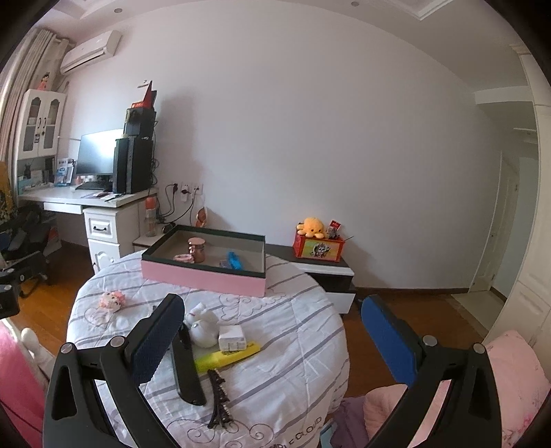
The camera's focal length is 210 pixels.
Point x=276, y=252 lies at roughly 4.8 ft from the camera.
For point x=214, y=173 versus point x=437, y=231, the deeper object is point x=437, y=231.
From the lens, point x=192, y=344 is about 0.9 ft away.
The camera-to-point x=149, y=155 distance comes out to 4.1 ft.
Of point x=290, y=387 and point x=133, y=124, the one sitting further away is point x=133, y=124.
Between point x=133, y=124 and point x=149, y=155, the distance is 0.9 ft.
